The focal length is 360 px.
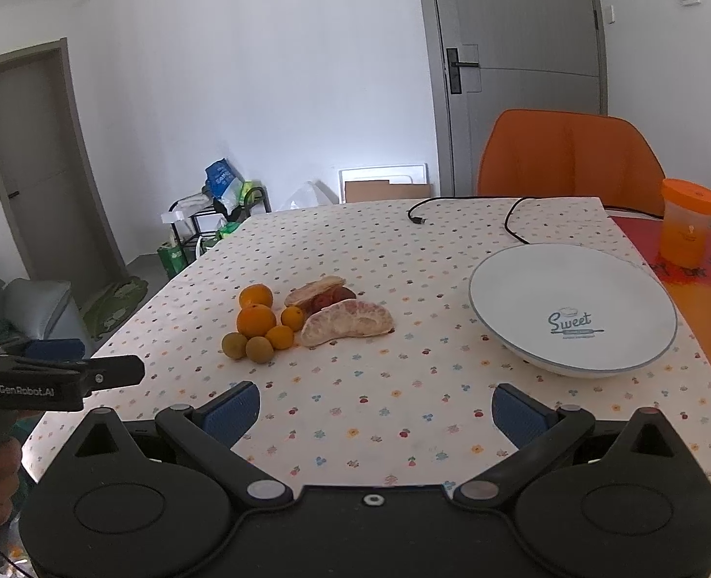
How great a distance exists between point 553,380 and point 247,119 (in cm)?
204.9

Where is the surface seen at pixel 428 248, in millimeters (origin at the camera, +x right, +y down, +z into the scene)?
(98, -55, 482)

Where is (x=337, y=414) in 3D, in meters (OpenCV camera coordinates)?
(-0.014, 0.095, 0.266)

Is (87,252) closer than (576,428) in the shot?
No

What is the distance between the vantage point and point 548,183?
0.718 metres

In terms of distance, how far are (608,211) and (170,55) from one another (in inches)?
93.45

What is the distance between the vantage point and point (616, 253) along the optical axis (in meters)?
0.399

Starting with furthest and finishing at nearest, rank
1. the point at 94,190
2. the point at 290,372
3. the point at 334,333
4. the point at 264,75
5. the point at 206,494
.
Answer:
1. the point at 94,190
2. the point at 264,75
3. the point at 334,333
4. the point at 290,372
5. the point at 206,494

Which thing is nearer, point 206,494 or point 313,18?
point 206,494

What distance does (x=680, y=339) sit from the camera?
24.6cm

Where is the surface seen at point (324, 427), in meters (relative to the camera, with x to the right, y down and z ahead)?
(-0.024, 0.103, 0.258)

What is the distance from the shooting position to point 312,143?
183.9cm

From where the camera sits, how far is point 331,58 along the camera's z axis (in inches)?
61.70

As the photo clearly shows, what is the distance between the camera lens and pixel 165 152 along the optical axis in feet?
6.755

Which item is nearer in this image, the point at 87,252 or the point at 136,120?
the point at 136,120

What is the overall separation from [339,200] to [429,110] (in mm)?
684

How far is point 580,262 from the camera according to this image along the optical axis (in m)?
0.347

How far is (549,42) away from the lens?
4.033 feet

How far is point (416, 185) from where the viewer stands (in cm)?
176.3

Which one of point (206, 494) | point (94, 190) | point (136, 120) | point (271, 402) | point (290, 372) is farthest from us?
point (94, 190)

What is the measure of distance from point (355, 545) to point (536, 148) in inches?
33.73

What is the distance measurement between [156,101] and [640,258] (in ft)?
8.319

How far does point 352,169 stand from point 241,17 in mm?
1116
